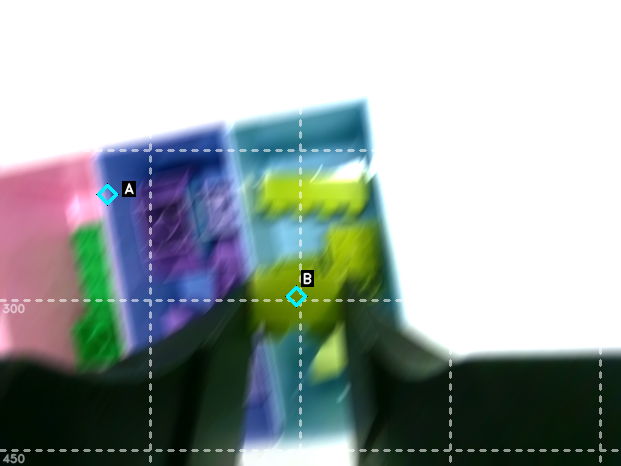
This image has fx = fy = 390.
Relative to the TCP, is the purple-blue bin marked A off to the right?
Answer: no
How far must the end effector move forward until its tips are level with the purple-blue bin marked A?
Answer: about 6.5 centimetres
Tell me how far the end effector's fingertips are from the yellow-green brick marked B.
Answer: about 1.2 centimetres
